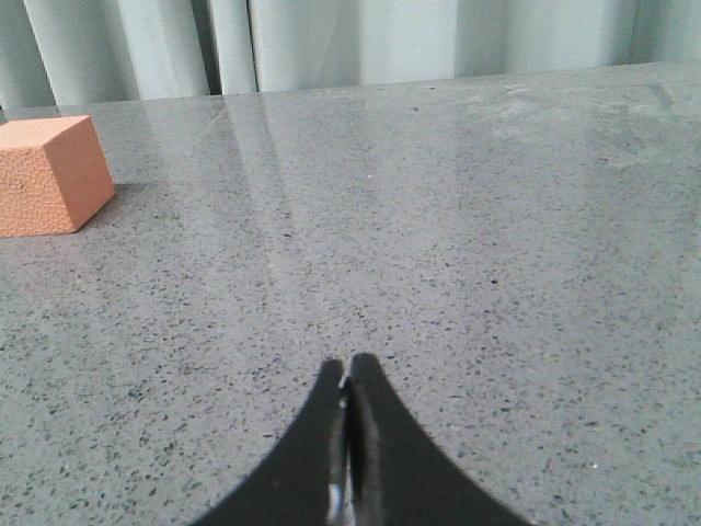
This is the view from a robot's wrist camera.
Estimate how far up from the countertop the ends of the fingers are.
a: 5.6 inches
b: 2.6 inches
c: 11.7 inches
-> b
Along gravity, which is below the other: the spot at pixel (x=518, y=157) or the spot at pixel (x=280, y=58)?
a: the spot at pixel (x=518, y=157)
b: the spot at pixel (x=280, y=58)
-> a
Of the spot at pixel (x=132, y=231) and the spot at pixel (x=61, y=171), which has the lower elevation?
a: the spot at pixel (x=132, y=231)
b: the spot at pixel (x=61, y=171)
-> a
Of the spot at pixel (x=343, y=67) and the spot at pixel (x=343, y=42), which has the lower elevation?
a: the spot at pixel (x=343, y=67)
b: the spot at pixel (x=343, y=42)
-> a
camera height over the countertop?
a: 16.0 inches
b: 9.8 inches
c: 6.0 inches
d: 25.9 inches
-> c
